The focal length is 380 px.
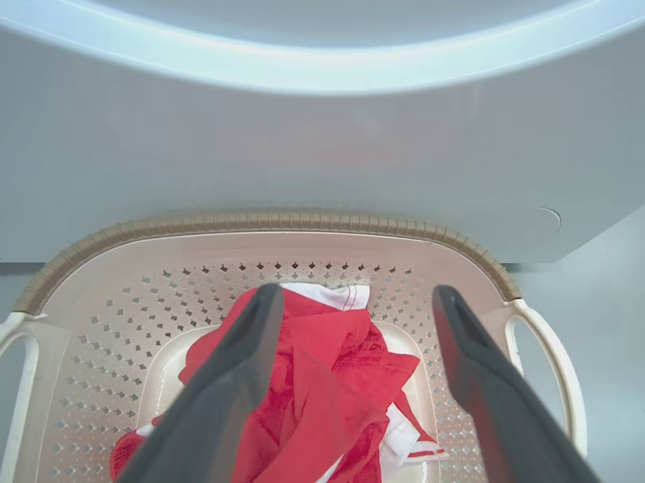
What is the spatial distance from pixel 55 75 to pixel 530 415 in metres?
0.223

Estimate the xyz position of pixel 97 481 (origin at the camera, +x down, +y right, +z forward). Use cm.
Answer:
(14.2, -13.2, 22.5)

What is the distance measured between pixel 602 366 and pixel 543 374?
3.02 inches

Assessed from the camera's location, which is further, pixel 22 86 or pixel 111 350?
pixel 111 350

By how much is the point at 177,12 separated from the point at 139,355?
22.0 cm

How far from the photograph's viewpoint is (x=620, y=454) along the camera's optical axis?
0.303 metres

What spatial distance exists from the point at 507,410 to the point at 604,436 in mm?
371

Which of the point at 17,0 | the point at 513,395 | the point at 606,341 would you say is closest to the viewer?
the point at 513,395

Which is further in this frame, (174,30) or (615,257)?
(615,257)

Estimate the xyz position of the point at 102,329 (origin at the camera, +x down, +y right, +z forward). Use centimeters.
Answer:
(5.7, -14.0, 25.3)

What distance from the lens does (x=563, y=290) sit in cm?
37.2

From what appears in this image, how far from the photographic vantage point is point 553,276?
378 millimetres

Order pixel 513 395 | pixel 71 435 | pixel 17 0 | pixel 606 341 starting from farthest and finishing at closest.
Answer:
pixel 606 341 > pixel 71 435 > pixel 17 0 > pixel 513 395

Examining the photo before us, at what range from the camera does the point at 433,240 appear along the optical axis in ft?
0.756

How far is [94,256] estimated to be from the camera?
0.233m

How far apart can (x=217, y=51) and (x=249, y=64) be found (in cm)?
1.4

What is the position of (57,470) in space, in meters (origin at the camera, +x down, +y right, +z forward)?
(0.124, -0.143, 0.208)

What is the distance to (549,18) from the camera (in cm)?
16.1

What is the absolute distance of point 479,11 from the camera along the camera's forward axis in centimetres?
15.7

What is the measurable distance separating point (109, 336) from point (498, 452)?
0.856 feet

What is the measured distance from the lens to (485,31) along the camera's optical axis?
16.5cm

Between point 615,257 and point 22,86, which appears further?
point 615,257

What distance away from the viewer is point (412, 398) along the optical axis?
0.898 feet
